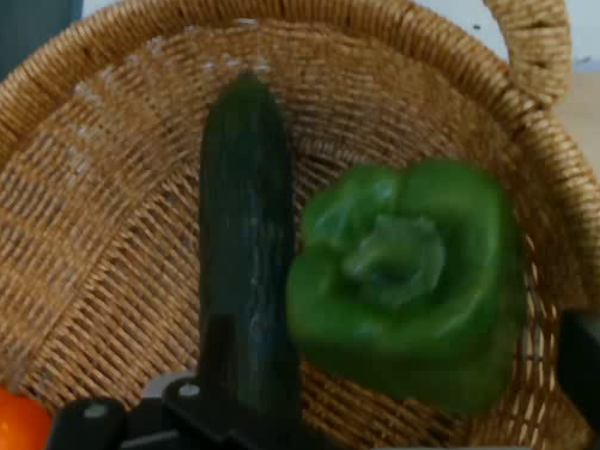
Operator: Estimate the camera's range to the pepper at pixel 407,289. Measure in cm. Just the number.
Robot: 22.4
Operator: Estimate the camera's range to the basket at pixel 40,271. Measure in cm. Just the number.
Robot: 33.5
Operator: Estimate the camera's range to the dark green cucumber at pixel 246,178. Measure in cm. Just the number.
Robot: 28.1
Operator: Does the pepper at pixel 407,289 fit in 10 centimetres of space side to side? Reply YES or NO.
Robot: YES
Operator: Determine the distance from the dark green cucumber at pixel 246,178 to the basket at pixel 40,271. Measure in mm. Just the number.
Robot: 117
